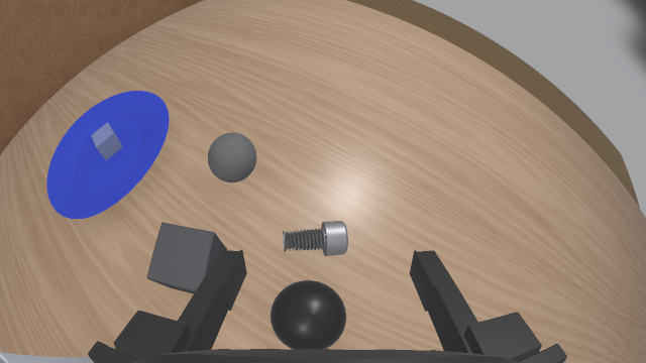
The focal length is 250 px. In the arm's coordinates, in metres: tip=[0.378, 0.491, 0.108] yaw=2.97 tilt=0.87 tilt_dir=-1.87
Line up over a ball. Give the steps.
Ball: pixel (308, 316)
Spot straight below the gripper: (310, 290)
Error right in the image ≈ -0.002 m
Error up in the image ≈ -0.019 m
Image right, in the arm's axes = (cos(yaw), sin(yaw)) = (cos(2.97), sin(2.97)) = (-0.985, 0.171)
Image up, in the arm's axes = (-sin(yaw), cos(yaw)) = (-0.171, -0.985)
Move = error right × image right + error up × image up = -0.002 × (-0.985, 0.171) + (-0.019) × (-0.171, -0.985) = (0.005, 0.018) m
Target = tip + move = (0.378, 0.491) + (0.005, 0.018) = (0.383, 0.509) m
Distance to move = √(0.005² + 0.018²) = 0.019 m
Already lined up (within 0.02 m)? 0.019 < 0.02, so yes
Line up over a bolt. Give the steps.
Bolt: pixel (318, 239)
Spot straight below the gripper: (310, 290)
Error right in the image ≈ 0.008 m
Error up in the image ≈ 0.047 m
Image right, in the arm's axes = (cos(yaw), sin(yaw)) = (cos(2.97), sin(2.97)) = (-0.985, 0.171)
Image up, in the arm's axes = (-sin(yaw), cos(yaw)) = (-0.171, -0.985)
Move = error right × image right + error up × image up = 0.008 × (-0.985, 0.171) + 0.047 × (-0.171, -0.985) = (-0.016, -0.045) m
Target = tip + move = (0.378, 0.491) + (-0.016, -0.045) = (0.362, 0.446) m
Distance to move = √((-0.016)² + (-0.045)²) = 0.048 m
Already lined up (within 0.02 m)? 0.048 ≥ 0.02, so no
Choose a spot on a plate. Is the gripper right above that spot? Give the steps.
Plate: pixel (98, 176)
Spot straight below the gripper: (310, 290)
Error right in the image ≈ -0.267 m
Error up in the image ≈ 0.099 m
Image right, in the arm's axes = (cos(yaw), sin(yaw)) = (cos(2.97), sin(2.97)) = (-0.985, 0.171)
Image up, in the arm's axes = (-sin(yaw), cos(yaw)) = (-0.171, -0.985)
Move = error right × image right + error up × image up = -0.267 × (-0.985, 0.171) + 0.099 × (-0.171, -0.985) = (0.246, -0.143) m
Target = tip + move = (0.378, 0.491) + (0.246, -0.143) = (0.624, 0.348) m
Distance to move = √(0.246² + (-0.143)²) = 0.285 m
Lined up (within 0.02 m)? 0.285 ≥ 0.02, so no
